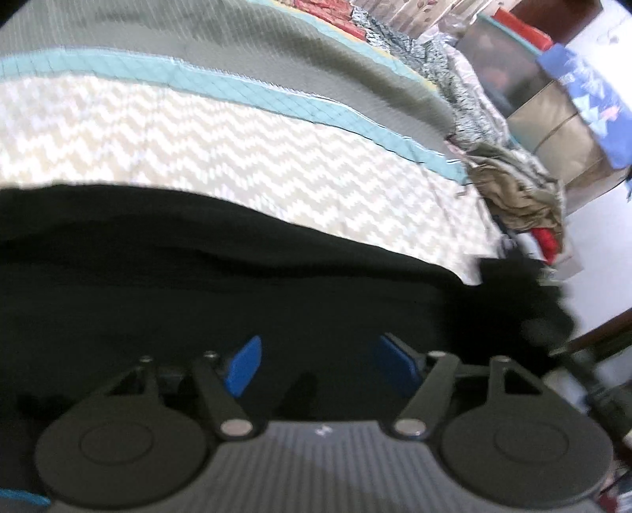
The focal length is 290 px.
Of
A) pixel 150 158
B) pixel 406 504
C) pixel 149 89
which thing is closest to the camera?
pixel 406 504

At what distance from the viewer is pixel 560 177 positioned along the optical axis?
0.652m

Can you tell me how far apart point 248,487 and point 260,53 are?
0.605 metres

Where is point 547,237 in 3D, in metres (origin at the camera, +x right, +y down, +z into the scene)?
(0.520, -0.077, 0.534)

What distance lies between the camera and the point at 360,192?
364 mm

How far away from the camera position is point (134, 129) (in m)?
0.233

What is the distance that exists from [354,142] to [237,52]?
0.922ft

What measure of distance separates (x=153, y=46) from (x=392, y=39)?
938 mm

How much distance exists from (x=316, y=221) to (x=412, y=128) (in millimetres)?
474

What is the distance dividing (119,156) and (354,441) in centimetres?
28.9

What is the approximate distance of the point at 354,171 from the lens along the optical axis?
15.04 inches

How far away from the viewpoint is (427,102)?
636mm

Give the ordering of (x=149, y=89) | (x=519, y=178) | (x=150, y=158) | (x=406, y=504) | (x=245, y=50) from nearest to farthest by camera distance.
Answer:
(x=406, y=504)
(x=150, y=158)
(x=149, y=89)
(x=245, y=50)
(x=519, y=178)

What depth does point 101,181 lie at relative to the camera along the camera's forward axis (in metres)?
0.191

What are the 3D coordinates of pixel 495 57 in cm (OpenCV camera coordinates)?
(73.5, -91.4, 84.2)

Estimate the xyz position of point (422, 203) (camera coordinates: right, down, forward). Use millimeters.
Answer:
(159, -108, 443)

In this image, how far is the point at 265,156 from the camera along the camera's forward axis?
12.33 inches

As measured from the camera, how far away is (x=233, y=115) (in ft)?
1.062

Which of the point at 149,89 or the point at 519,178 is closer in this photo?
the point at 149,89

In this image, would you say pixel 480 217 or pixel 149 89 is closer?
pixel 149 89

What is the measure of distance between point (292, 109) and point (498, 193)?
48.4cm

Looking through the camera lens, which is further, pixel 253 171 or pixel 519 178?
pixel 519 178

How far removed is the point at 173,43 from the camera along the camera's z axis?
335 millimetres
